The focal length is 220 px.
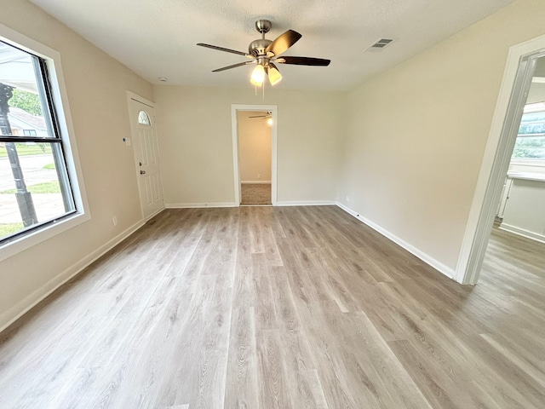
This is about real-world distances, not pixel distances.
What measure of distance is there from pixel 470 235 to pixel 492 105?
1.23m

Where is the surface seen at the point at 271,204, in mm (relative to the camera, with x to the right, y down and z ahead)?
(-31, 10, 5312)

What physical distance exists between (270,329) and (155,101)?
186 inches

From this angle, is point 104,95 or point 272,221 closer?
point 104,95

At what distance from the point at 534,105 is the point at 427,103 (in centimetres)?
311

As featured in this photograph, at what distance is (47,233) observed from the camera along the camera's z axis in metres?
2.04

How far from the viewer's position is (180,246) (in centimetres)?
307

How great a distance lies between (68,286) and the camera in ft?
7.06

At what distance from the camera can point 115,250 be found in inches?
114

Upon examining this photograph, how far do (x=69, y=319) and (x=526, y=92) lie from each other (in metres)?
4.21

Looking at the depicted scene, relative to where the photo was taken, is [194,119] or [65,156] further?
[194,119]

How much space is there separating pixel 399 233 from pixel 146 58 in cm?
443

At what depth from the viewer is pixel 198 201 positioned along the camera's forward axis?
5.05 m

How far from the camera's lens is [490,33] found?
1.97 m

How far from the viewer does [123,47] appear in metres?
2.75

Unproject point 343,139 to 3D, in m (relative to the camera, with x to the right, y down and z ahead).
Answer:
(1.63, -1.50, 5.00)

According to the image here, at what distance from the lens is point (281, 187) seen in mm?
5184

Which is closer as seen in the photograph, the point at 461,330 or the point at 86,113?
the point at 461,330

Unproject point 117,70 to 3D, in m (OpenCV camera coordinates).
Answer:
(-2.27, -1.97, 3.21)

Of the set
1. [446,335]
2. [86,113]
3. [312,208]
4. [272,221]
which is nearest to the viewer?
[446,335]

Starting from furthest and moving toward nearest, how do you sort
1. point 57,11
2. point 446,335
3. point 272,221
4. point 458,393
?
1. point 272,221
2. point 57,11
3. point 446,335
4. point 458,393

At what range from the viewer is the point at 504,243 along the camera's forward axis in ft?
10.4

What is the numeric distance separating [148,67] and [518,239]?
6272 mm
